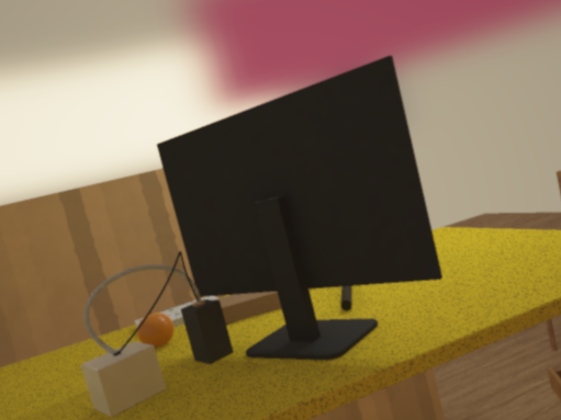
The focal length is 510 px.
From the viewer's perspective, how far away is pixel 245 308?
1.24m

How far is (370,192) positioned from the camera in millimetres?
825

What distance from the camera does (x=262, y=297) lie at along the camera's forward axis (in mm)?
1249

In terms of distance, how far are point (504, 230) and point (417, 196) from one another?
33.52 inches

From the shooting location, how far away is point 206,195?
1049 mm

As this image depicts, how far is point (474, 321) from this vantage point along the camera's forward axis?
85.1 cm

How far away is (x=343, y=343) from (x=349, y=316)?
182 millimetres

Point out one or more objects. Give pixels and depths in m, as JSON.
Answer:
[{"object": "monitor", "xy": [304, 204], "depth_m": 0.907}, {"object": "box", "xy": [248, 305], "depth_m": 1.245}]

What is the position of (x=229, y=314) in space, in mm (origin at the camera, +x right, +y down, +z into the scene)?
(-122, 253, 1239)

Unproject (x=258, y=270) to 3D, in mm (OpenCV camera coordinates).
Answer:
(-43, 119, 1006)

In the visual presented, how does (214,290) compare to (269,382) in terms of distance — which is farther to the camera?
(214,290)

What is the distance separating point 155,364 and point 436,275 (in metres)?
0.50

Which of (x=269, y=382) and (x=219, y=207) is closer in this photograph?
(x=269, y=382)

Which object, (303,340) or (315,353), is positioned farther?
(303,340)

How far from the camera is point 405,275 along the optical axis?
81.7 cm

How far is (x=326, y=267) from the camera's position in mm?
906

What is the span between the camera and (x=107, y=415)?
0.85 metres

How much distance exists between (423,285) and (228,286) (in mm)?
435
